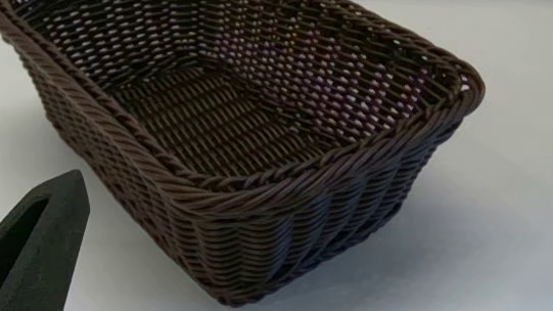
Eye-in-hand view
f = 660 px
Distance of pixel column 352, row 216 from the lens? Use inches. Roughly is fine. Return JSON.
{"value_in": 13}
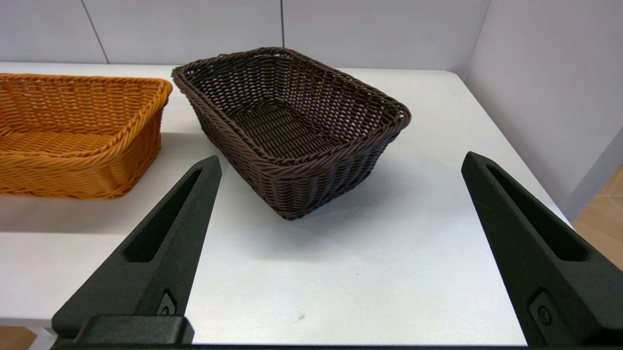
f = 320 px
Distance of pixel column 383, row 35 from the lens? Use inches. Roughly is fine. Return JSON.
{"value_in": 25}
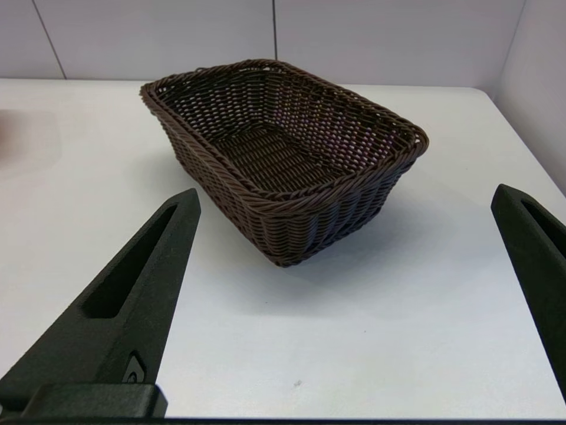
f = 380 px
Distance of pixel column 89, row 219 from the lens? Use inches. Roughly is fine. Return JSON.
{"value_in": 16}
